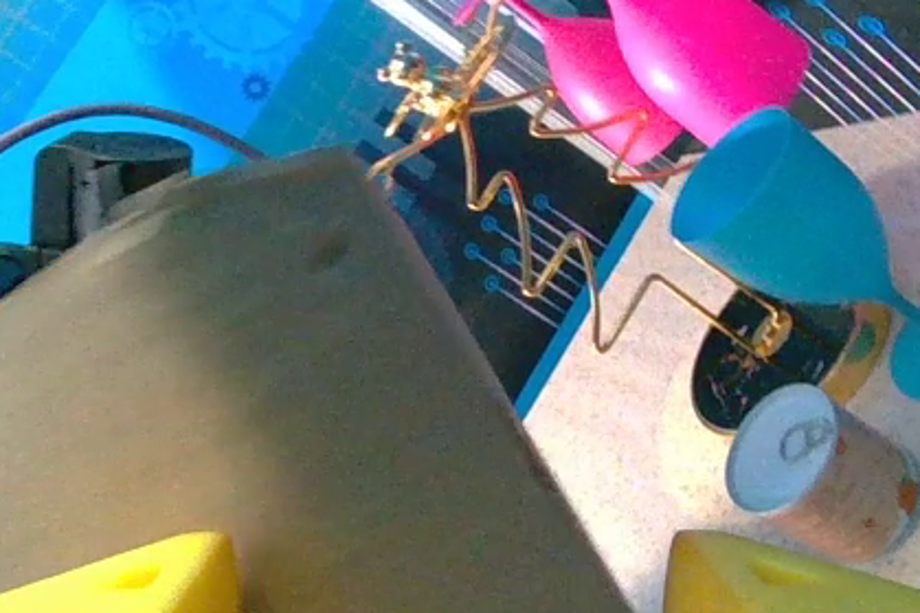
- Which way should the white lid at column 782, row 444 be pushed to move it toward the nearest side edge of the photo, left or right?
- right
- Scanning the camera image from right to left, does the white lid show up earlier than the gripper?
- yes
